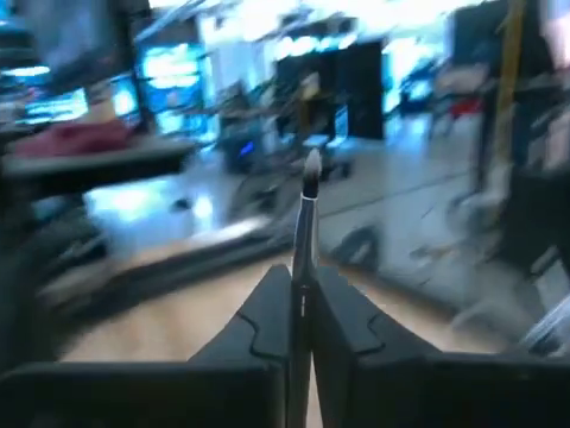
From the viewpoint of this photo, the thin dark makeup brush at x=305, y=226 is 104 millimetres away.
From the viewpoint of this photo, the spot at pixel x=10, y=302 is 155 millimetres away.
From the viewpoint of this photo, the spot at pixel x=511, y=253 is 2122 millimetres away.
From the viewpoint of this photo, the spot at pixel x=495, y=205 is 2457 millimetres away.
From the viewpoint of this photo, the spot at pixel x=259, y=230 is 648 millimetres away.
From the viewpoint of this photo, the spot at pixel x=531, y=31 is 2211 millimetres away.
